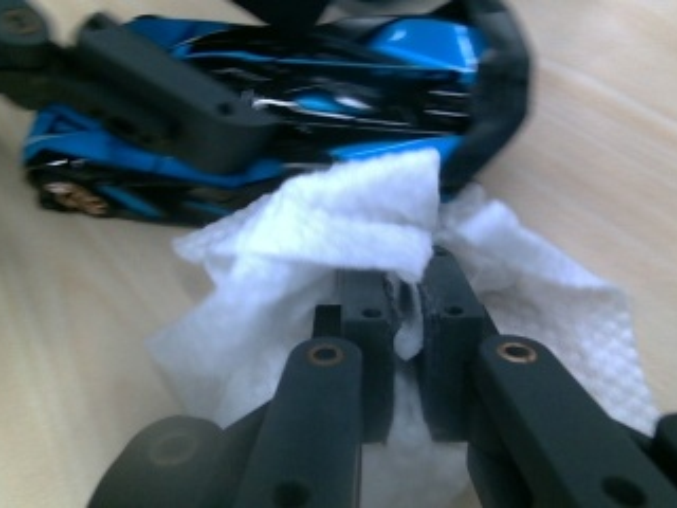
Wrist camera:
Quick check: how far is the crumpled white wipe located at (331,242) from pixel (282,314) (inches)?
Answer: 0.7 inches
distance from camera to pixel (282,314) (inches)?
Answer: 3.6 inches
How far into the scene is pixel (407,409), counting from the camera (inches)?
Answer: 3.1 inches
Does pixel (115,132) or pixel (637,128) sit farther from the camera?
Answer: pixel (637,128)
Estimate depth: the crumpled white wipe located at (331,242). [inches]
Answer: 3.4 inches
i need the depth for pixel (411,424)
[inches]
Answer: 3.1 inches
Pixel (532,229) is how far from the camera (inches)?
Answer: 4.7 inches
what's the real distance pixel (411,424) to pixel (407,409)
[inches]
Answer: 0.1 inches
